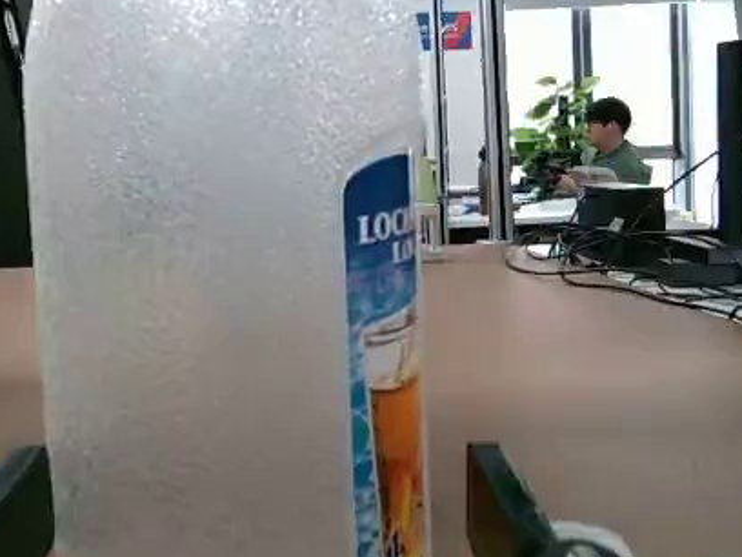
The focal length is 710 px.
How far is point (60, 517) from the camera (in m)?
0.142
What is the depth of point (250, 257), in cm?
12.8
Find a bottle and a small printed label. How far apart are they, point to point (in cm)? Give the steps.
Bottle: pixel (222, 50), depth ≈ 12.7 cm
Small printed label: pixel (393, 550), depth ≈ 14.1 cm
Offset across the image ≈ 10.3 cm
Depth offset = 14.1 - 12.7 = 1.4 cm
Straight-line distance = √(offset across the image² + depth offset²) = √(10.3² + 1.4²) = 10.4 cm
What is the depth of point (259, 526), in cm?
13.0
